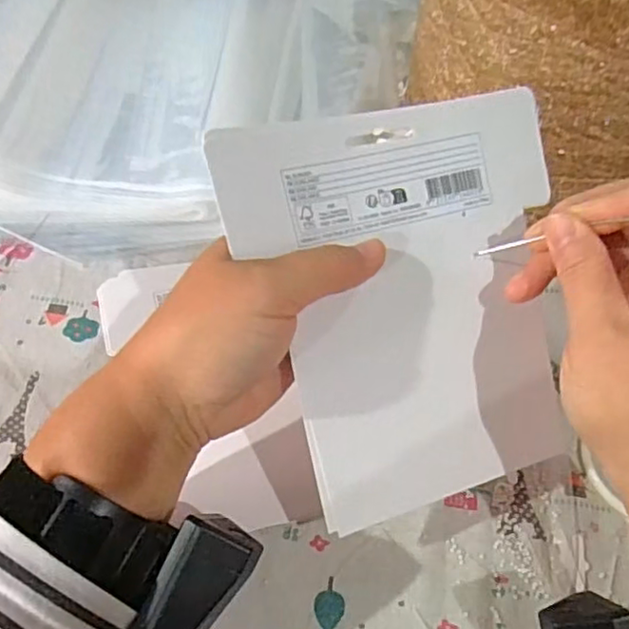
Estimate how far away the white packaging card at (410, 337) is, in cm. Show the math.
Edges: (368, 111), (433, 501)
Physical span ≈ 18.2 cm
Span in the image = √((433 - 368)² + (501 - 111)²) = 395 px
Focal length ≈ 630 px
Distance = focal length × physical span / span in the image = 630 × 18.2 / 395 = 29.0 cm
